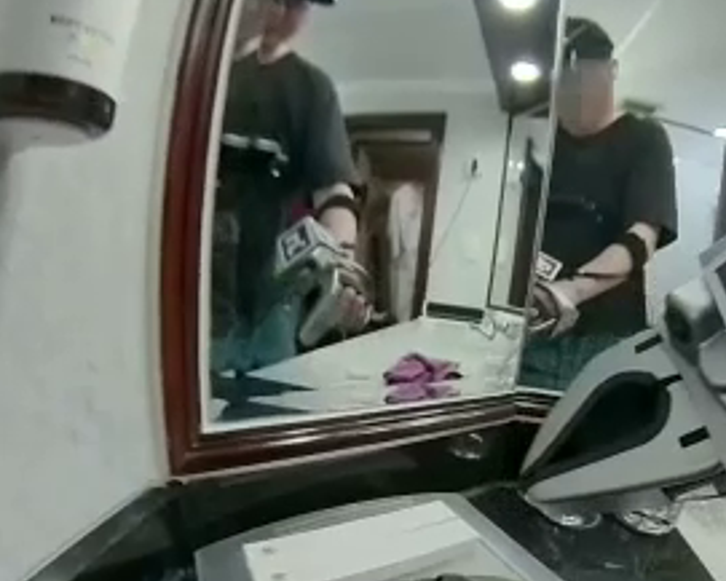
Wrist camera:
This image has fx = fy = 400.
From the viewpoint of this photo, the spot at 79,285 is 21.7 centimeters away.
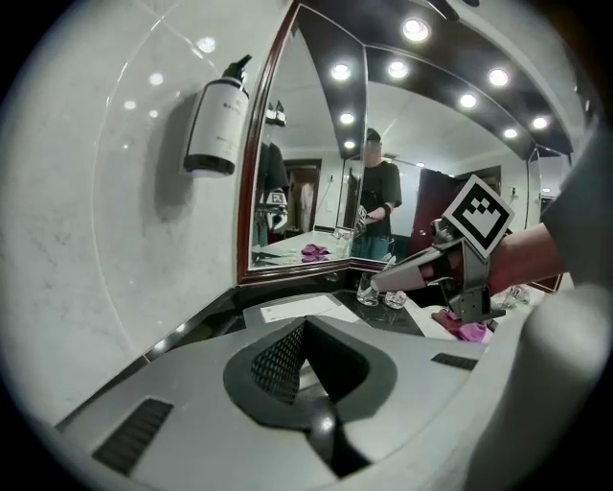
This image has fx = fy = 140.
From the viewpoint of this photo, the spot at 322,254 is 45.0 centimeters away.
